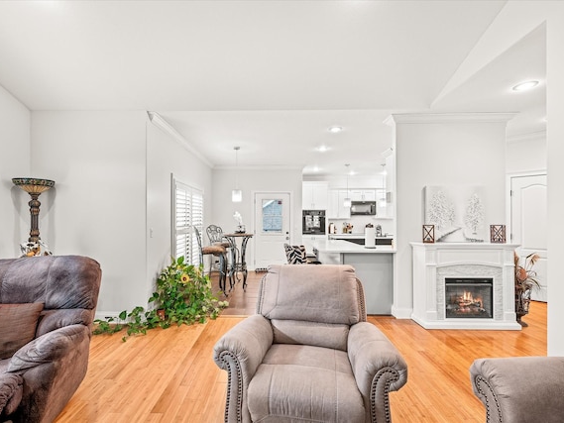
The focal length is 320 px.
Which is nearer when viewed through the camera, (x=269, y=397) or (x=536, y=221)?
(x=269, y=397)

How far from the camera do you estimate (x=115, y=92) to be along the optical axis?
11.6 feet

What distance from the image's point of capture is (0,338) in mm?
1947

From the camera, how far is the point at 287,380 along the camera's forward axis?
1.59 metres

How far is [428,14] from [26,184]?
427 centimetres

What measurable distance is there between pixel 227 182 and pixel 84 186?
13.6 feet

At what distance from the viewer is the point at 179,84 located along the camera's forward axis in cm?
346

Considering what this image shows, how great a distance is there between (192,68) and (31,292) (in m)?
2.43

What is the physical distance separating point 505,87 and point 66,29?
4.24 m

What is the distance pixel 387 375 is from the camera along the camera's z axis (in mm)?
1555

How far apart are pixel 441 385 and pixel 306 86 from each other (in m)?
3.04

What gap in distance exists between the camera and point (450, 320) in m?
3.89

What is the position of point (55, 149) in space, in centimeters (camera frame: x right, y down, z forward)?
(-276, -76, 381)

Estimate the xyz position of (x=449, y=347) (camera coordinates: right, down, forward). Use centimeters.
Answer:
(169, 138, 332)

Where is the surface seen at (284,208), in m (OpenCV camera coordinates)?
(0.07, -0.07, 7.80)

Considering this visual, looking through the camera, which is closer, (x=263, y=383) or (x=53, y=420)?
(x=263, y=383)

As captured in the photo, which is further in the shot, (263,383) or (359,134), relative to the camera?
(359,134)

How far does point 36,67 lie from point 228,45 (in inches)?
77.7

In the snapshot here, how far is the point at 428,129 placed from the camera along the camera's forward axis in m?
4.18

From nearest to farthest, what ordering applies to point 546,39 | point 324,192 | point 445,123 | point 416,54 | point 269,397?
point 269,397
point 546,39
point 416,54
point 445,123
point 324,192

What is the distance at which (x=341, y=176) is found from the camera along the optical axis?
8753 mm

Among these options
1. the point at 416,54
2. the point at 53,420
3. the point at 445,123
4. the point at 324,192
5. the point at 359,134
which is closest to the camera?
the point at 53,420

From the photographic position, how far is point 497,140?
4175 mm
